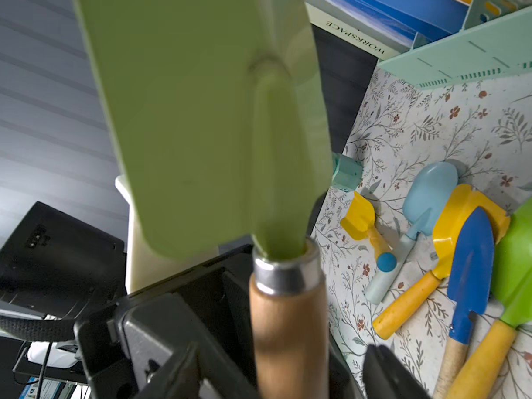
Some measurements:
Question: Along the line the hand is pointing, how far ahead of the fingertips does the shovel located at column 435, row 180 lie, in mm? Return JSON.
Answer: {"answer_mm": 278}

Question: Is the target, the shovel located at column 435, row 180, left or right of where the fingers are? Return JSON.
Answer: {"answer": "right"}

